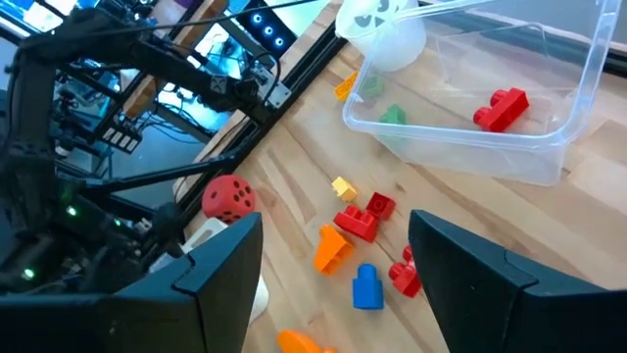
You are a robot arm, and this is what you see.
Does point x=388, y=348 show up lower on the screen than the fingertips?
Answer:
yes
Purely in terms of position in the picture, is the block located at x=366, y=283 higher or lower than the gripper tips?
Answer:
lower
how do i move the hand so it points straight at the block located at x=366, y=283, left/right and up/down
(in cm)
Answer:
6.4 to the right, 23.4 down
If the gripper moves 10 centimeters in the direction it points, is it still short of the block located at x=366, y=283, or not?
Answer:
yes
